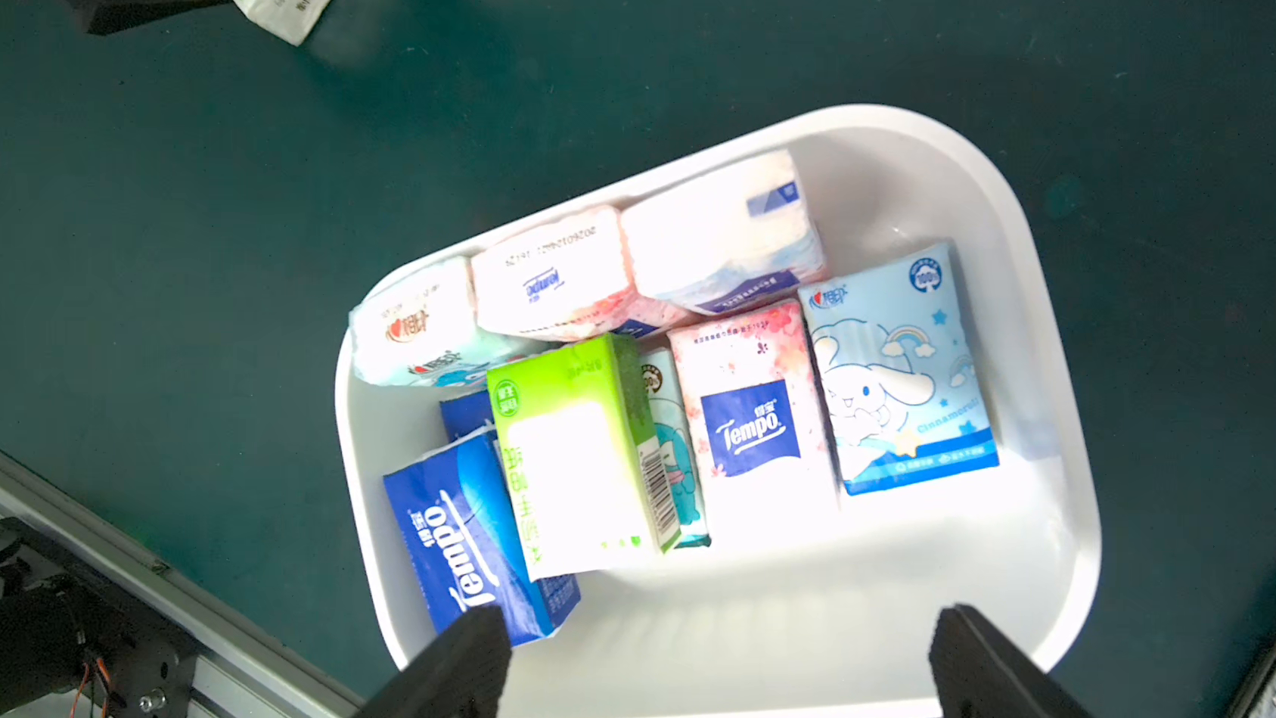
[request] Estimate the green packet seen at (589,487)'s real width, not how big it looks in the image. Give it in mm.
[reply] About 55 mm across.
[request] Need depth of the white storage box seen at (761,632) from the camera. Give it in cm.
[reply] The depth is 20.1 cm.
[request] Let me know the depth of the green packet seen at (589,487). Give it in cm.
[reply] Looks like 17.6 cm.
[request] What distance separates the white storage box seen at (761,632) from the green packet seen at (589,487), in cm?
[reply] Around 9.0 cm, point to point.
